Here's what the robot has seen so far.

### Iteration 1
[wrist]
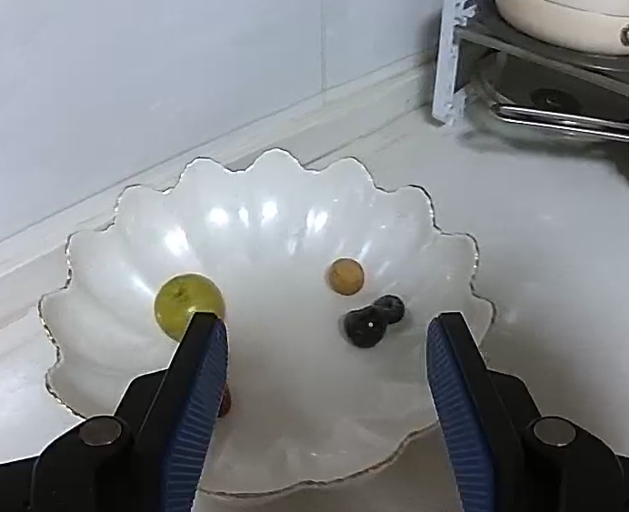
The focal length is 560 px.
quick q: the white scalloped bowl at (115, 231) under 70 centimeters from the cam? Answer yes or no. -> Yes

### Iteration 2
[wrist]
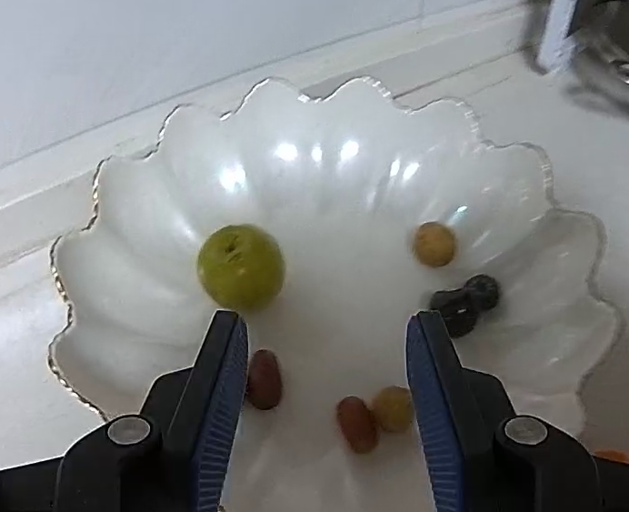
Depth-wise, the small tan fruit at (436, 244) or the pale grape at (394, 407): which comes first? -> The pale grape
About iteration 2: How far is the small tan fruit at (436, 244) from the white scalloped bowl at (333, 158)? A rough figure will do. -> 9 centimeters
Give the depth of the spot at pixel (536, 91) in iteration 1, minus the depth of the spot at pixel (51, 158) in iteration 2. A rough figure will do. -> 27 centimeters
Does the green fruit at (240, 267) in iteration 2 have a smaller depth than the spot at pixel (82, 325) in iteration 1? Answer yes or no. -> Yes
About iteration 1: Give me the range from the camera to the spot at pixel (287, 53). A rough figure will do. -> 48 centimeters
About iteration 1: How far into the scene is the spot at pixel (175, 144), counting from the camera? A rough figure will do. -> 46 centimeters
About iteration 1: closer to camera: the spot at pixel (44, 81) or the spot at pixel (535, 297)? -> The spot at pixel (44, 81)
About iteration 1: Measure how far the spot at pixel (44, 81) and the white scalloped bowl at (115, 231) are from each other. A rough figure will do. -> 12 centimeters
